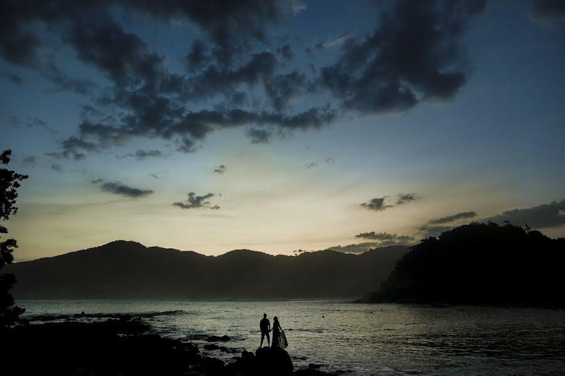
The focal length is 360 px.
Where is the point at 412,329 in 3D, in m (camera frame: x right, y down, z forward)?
(20.40, 22.28, 55.91)

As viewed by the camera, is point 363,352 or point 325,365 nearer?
point 325,365

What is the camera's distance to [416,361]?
2972cm

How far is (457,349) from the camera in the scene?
34719mm

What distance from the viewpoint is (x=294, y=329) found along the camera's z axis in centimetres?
6222

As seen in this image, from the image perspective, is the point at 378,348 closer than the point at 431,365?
No

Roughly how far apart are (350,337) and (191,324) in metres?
42.8

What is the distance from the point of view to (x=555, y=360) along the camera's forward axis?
2739cm

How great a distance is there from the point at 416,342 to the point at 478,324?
23.9 meters

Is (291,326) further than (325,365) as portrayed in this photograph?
Yes

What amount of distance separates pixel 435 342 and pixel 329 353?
13469 millimetres

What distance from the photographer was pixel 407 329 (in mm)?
56156

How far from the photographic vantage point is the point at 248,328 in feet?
212

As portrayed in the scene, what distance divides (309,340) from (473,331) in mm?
23166

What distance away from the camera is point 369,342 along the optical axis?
140ft

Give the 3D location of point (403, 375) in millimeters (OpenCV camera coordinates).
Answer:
(8512, 13131, 24891)

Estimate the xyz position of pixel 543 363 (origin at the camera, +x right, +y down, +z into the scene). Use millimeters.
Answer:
(19691, 13214, 26750)

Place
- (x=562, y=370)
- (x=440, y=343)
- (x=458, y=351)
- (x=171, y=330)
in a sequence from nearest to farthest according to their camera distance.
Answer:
1. (x=562, y=370)
2. (x=458, y=351)
3. (x=440, y=343)
4. (x=171, y=330)

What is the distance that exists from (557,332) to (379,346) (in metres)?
24.3

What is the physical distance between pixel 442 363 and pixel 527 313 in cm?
6527

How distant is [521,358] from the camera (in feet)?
95.6

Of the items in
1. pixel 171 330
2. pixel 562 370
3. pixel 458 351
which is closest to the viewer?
pixel 562 370

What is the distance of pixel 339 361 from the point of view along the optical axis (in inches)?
1220
